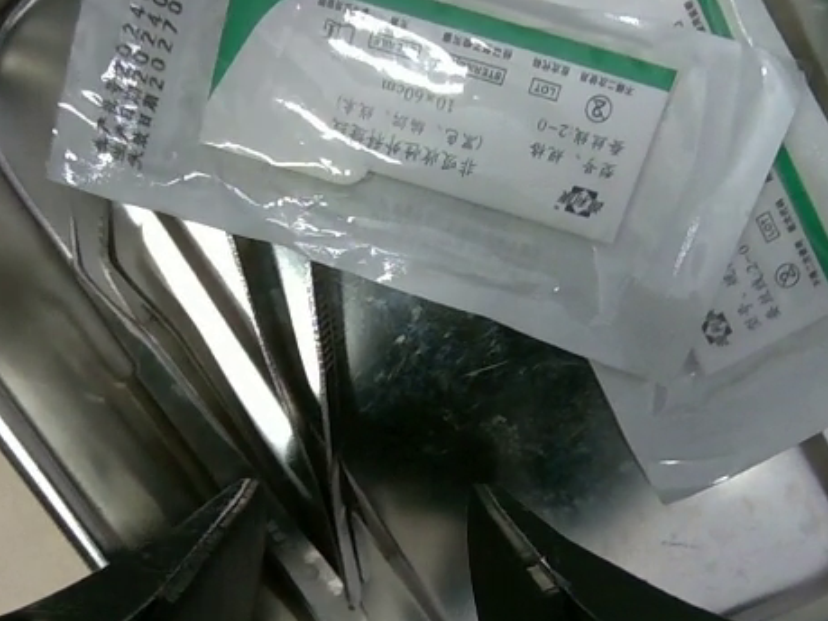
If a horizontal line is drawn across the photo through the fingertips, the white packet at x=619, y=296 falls above it.
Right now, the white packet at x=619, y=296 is 2.6 inches from the gripper tips.
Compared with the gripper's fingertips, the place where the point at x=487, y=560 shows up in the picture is lower.
